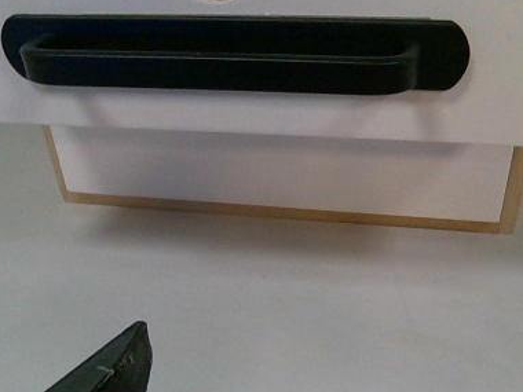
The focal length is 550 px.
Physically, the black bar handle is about 21 cm in length.
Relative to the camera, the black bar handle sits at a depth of 22 cm.
